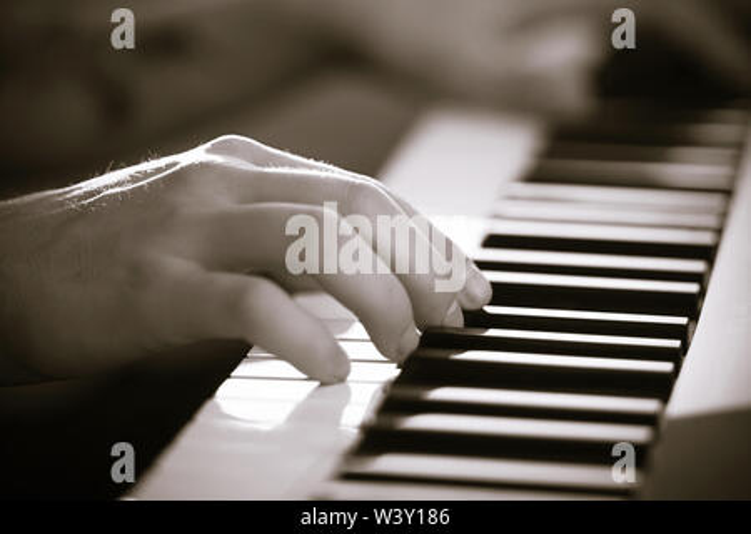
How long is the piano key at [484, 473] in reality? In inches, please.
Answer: 3.5 inches.
